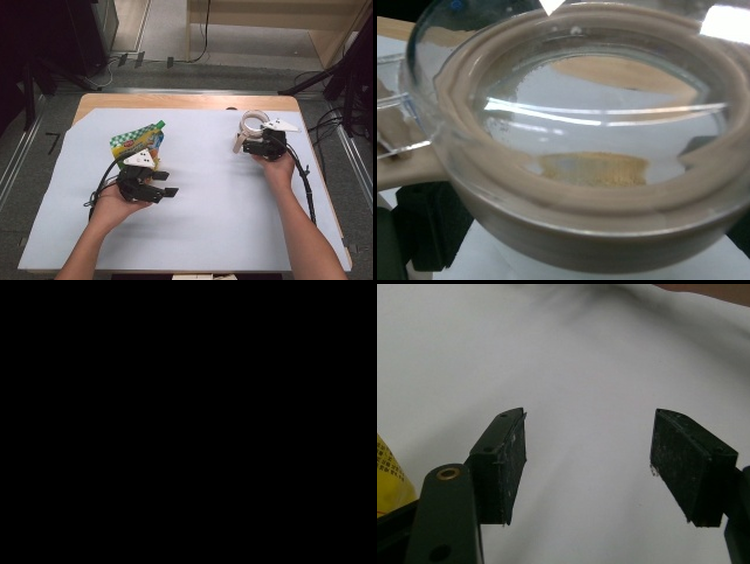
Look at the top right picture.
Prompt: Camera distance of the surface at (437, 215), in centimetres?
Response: 6.6 cm

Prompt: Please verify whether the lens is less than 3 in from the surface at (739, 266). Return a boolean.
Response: false

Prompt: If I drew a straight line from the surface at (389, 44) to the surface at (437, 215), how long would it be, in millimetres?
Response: 380 mm

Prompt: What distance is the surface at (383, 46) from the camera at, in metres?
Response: 0.347 m

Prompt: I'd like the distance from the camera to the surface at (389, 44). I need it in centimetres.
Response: 34.8 cm

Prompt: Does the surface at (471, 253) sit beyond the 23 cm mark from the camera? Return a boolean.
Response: false

